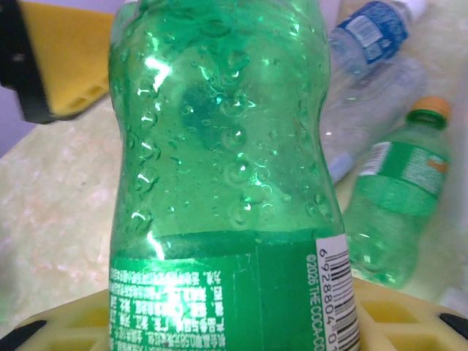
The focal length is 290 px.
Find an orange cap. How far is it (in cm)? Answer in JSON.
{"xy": [434, 104], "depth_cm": 23.4}
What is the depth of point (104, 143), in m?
0.40
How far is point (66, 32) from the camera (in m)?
0.14
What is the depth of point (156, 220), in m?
0.06
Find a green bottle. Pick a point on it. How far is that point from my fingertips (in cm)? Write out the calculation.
Where the fingertips would meet: pixel (241, 287), depth ≈ 9.3 cm
Green bottle: pixel (229, 259), depth ≈ 5.2 cm
Ahead = object depth - fingertip depth = 5.2 - 9.3 = -4.1 cm
Right of the fingertips ≈ -0.3 cm
Down from the fingertips ≈ -2.1 cm
Distance = √(ahead² + right² + down²) = √((-4.1)² + (-0.3)² + (-2.1)²) = 4.6 cm
